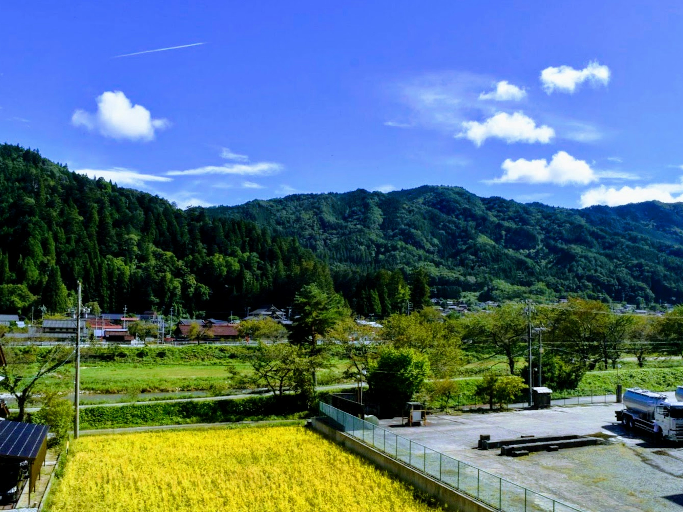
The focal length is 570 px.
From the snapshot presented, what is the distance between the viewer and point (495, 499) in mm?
15132

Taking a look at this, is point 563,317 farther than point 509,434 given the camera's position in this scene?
Yes

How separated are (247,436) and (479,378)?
19.5 meters

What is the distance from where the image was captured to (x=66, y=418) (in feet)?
83.0

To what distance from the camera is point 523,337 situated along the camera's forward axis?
4788 cm

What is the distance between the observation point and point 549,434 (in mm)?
25042

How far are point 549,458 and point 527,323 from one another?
2694 centimetres

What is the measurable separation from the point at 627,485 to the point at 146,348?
57708mm

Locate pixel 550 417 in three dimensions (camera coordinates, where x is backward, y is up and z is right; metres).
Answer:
(-30.14, -8.52, 10.98)

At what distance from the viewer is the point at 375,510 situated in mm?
16337

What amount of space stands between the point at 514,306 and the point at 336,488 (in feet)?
120

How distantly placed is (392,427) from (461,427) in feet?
11.2

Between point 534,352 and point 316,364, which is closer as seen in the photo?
point 316,364

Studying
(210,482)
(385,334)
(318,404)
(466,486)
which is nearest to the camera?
(466,486)

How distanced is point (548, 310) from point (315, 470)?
38.9 meters

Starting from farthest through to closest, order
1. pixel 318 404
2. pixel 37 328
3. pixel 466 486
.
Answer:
pixel 37 328 > pixel 318 404 > pixel 466 486

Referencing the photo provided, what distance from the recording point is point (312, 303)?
4595 centimetres

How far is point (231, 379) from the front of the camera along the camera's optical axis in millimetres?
41323

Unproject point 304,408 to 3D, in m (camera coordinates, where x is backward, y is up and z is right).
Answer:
(-35.79, -9.52, -2.31)

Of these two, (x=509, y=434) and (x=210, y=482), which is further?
(x=509, y=434)

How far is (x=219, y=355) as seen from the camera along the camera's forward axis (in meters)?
69.6

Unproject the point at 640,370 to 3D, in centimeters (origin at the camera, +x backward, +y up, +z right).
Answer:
(-4390, -879, 2293)

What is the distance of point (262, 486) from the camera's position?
19153mm
